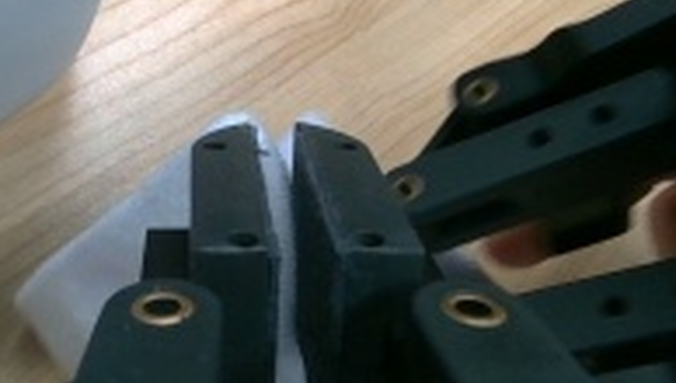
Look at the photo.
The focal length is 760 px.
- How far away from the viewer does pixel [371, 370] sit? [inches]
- 3.3 in
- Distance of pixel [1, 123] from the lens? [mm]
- 227 mm
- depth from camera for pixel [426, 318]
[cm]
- 7.4 cm
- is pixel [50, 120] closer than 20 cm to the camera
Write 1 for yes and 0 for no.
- 0
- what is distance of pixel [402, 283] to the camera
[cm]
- 8.3 cm
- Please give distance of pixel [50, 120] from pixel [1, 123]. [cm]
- 1.7 cm
